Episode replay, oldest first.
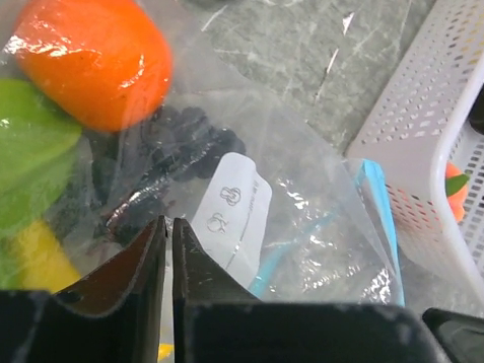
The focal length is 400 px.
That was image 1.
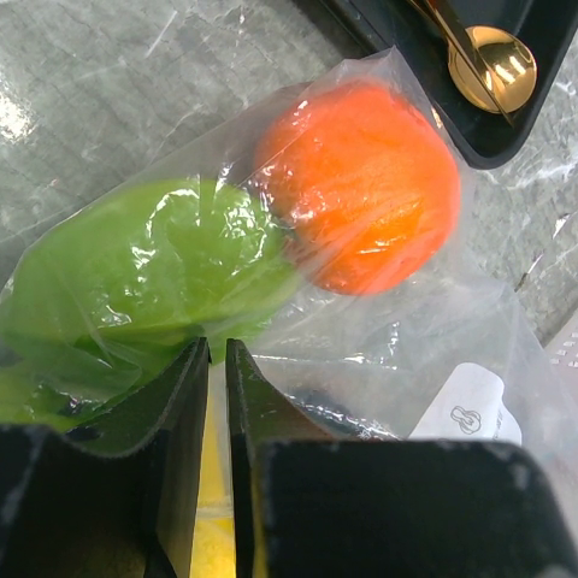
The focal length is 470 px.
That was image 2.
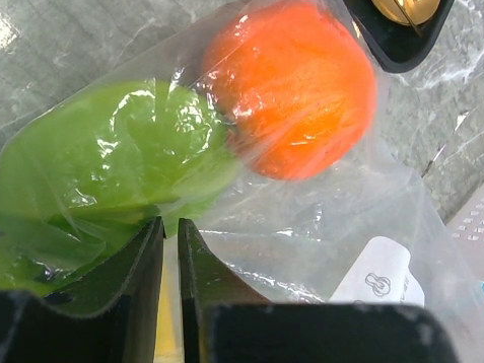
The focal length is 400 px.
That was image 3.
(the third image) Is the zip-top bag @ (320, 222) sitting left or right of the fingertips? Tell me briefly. Confirmed: right.
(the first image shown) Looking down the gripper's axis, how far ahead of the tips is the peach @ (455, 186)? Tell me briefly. It's 152 mm.
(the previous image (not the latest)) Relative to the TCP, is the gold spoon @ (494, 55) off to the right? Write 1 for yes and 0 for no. 1
